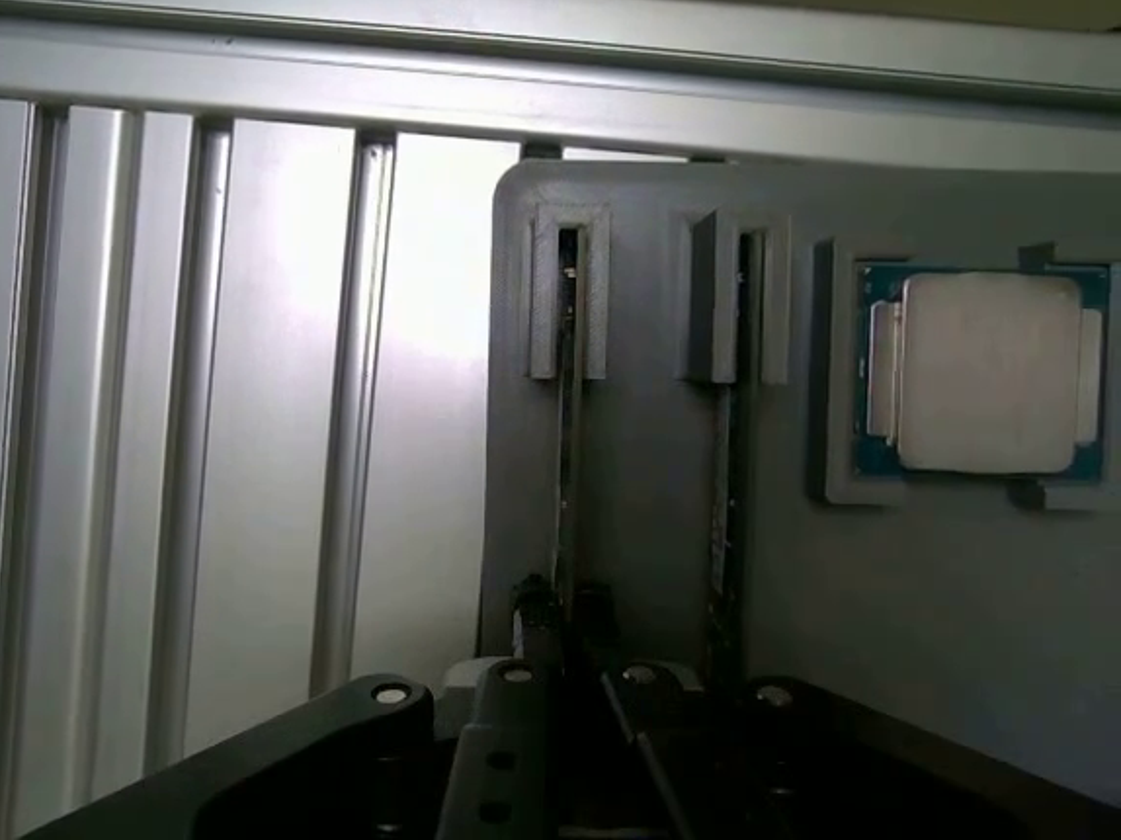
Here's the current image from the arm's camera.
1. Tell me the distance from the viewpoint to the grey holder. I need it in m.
0.174
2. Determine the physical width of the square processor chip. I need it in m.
0.051
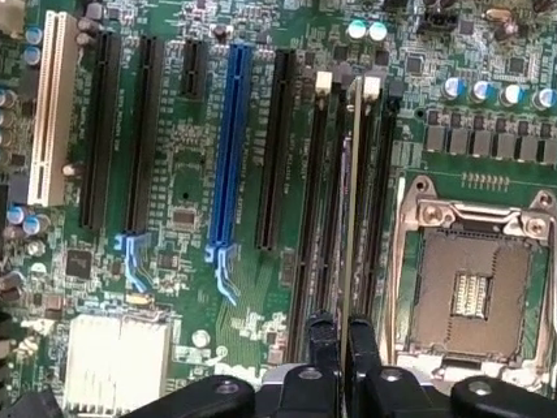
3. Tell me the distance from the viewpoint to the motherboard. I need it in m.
0.237
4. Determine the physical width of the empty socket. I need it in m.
0.046
